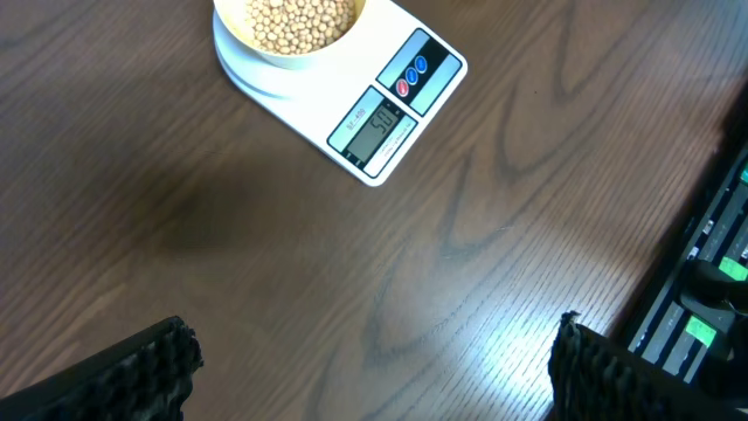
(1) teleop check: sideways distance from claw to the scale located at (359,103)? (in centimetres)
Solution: 1.7cm to the left
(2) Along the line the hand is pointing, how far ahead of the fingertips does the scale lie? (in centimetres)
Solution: ~27.9cm
